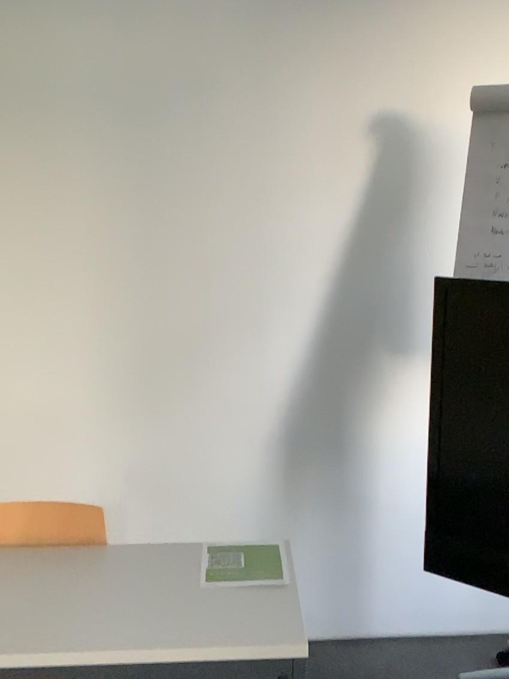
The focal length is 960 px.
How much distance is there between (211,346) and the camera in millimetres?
3290

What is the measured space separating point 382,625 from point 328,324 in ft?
3.72

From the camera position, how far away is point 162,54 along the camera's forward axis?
10.3 ft

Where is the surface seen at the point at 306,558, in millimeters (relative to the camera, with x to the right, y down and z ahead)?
(186, 789, 3420)

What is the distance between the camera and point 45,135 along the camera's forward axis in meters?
3.14

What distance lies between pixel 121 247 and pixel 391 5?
1.19 meters

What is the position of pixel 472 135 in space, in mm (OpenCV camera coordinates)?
(679, -635, 2991)

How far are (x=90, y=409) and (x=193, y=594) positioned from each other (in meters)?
1.25

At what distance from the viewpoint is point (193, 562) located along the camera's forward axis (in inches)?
92.1

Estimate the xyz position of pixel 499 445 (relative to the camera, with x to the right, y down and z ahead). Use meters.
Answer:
(0.64, 0.28, 2.48)

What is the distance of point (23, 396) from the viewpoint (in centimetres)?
326

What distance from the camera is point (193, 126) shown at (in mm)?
3177

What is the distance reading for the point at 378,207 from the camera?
3256 mm

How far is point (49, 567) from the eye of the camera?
7.64ft

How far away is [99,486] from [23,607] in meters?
1.25

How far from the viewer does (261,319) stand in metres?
3.29

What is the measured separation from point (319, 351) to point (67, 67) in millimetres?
1239
